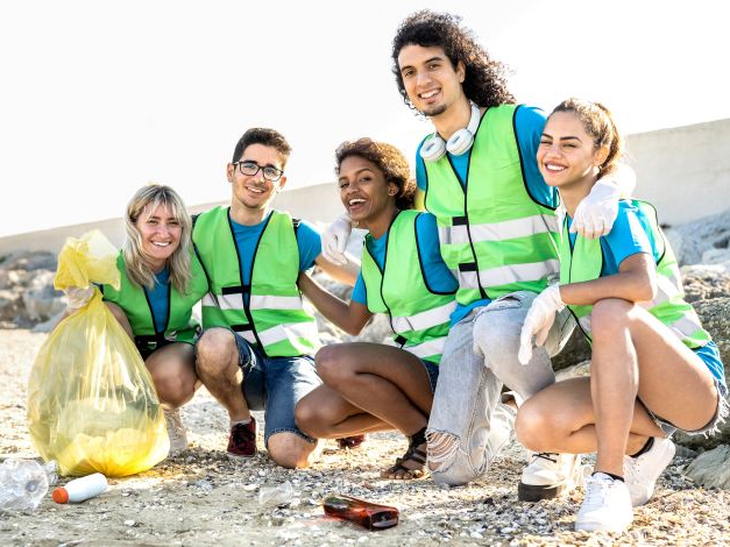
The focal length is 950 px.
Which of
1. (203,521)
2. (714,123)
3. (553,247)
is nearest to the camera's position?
(203,521)

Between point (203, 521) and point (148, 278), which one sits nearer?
point (203, 521)

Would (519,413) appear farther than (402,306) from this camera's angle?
No

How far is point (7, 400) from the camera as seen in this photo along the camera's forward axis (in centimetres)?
632

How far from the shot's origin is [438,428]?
12.6 ft

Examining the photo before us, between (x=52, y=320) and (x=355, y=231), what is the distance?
4.19 metres

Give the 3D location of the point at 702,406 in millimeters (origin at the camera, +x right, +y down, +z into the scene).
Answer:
(1152, 455, 3268)

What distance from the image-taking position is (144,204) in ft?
14.4

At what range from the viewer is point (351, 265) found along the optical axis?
15.8 feet

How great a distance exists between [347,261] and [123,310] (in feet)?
3.61

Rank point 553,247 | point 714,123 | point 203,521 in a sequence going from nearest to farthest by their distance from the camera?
point 203,521, point 553,247, point 714,123

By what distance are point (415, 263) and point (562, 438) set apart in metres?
1.16

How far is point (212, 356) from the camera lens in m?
4.31

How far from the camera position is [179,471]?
13.6 feet

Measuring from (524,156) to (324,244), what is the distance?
1.09 metres

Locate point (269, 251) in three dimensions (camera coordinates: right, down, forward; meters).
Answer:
(-0.47, -0.11, 4.66)

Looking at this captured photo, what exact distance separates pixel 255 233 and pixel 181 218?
1.39 ft

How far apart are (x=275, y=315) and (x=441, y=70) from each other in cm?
143

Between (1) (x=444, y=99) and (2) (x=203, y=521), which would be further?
(1) (x=444, y=99)

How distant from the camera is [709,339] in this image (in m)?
3.44

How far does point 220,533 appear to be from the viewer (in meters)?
3.18

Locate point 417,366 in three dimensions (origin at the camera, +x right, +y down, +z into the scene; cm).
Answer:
(23, 41, 419)

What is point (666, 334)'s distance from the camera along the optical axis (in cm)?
319
